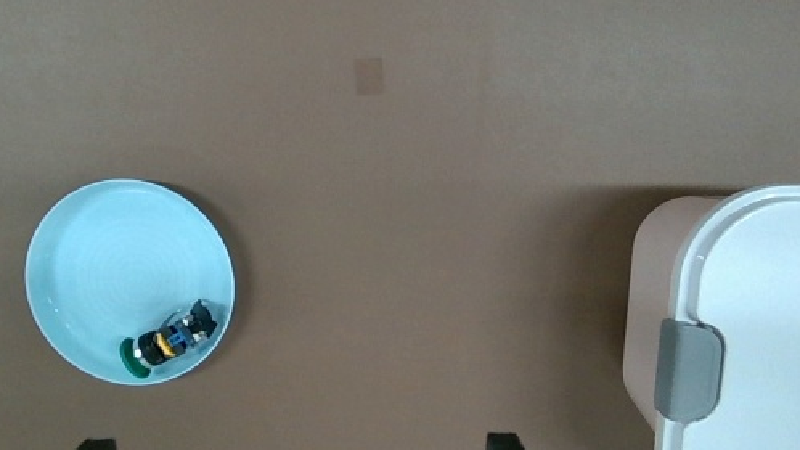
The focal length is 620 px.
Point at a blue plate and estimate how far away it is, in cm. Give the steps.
Pixel: (110, 270)
Edge pixels: (24, 282), (235, 282)
Span in the image = 235 - 24 = 211 px
Real span ≈ 18.6 cm
Depth = focal length × real span / span in the image = 620 × 18.6 / 211 = 54.7 cm
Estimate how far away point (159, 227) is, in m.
0.548
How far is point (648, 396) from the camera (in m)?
0.439
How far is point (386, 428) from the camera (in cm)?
57.1
